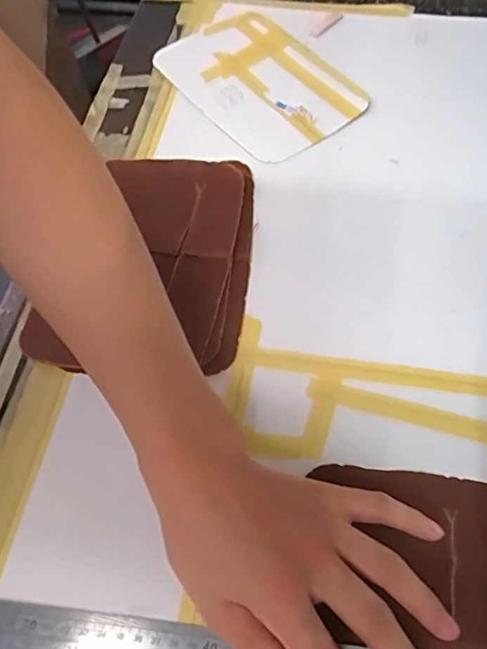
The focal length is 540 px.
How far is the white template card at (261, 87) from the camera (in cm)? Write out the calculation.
Edges: (153, 58), (369, 104)
Real size ≈ 21.4 cm
Size in pixels = √((369 - 153)² + (104 - 58)²) = 221 px
Depth = focal length · real size / size in pixels = 540 · 21.4 / 221 = 52.3 cm
